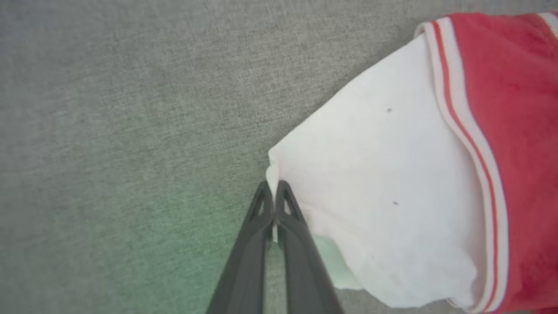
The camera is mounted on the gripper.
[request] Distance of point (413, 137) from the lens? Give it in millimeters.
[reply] Roughly 127 mm.
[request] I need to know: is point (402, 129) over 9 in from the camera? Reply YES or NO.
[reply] NO.
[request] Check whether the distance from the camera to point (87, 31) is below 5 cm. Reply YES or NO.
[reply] NO.
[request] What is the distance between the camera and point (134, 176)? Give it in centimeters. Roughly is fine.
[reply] Approximately 12 cm.
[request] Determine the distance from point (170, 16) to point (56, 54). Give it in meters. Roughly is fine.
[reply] It comes to 0.07 m.
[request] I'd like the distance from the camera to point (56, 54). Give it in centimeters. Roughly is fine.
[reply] Looks like 12 cm.
